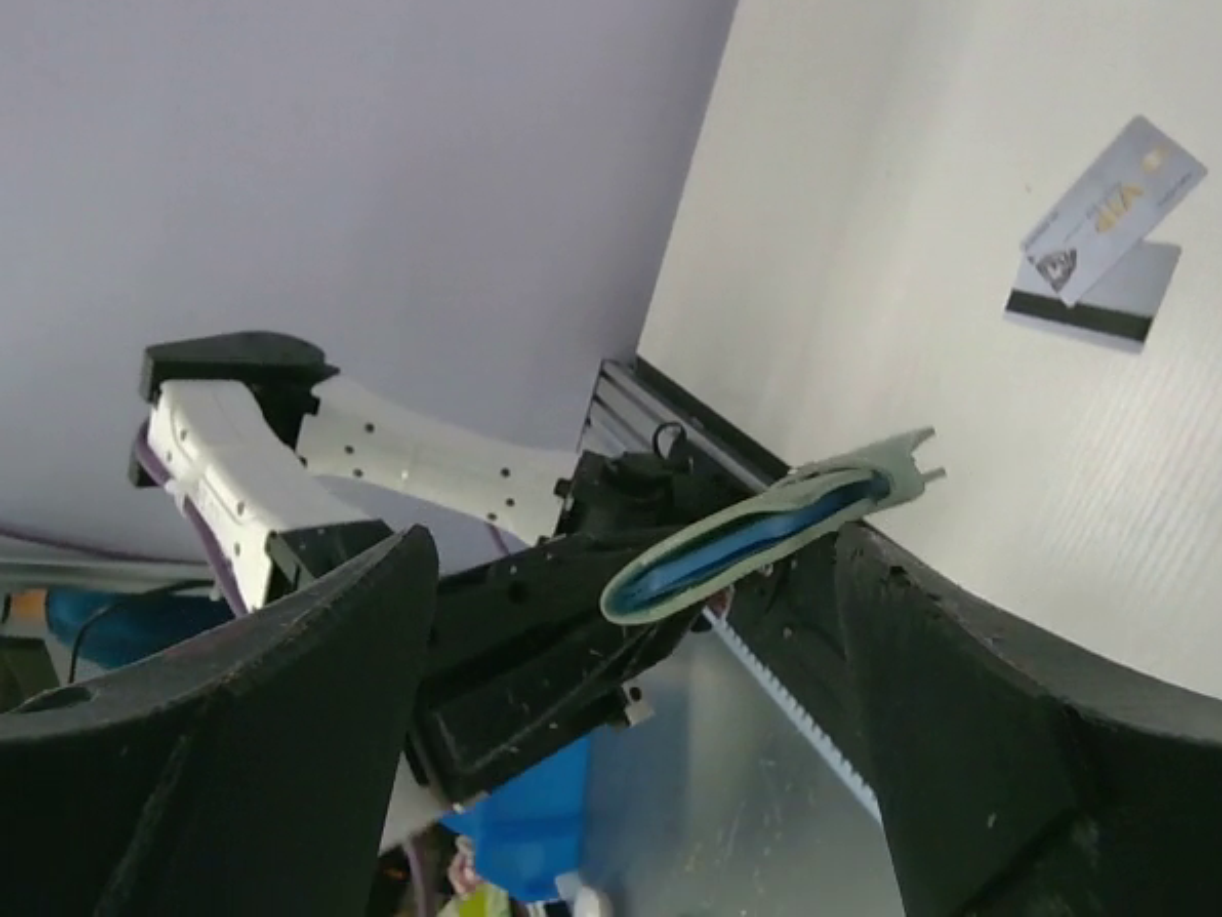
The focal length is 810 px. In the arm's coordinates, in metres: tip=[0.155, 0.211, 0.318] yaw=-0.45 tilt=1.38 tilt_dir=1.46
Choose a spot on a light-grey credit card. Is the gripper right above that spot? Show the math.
Light-grey credit card: at (1145, 173)
Going straight down, the gripper lands: right of the picture
Gap right in the picture ≈ -0.036 m
Gap up in the picture ≈ 0.216 m
Picture right, in the arm's axes = (cos(yaw), sin(yaw)) = (cos(-0.45), sin(-0.45)) = (0.900, -0.435)
Picture up, in the arm's axes = (-sin(yaw), cos(yaw)) = (0.435, 0.900)
Move = gap right × picture right + gap up × picture up = -0.036 × (0.900, -0.435) + 0.216 × (0.435, 0.900) = (0.062, 0.210) m
Goal = tip + move = (0.155, 0.211) + (0.062, 0.210) = (0.217, 0.421) m
Length of the move = √(0.062² + 0.210²) = 0.219 m
Lined up (within 0.02 m)? 0.219 ≥ 0.02, so no
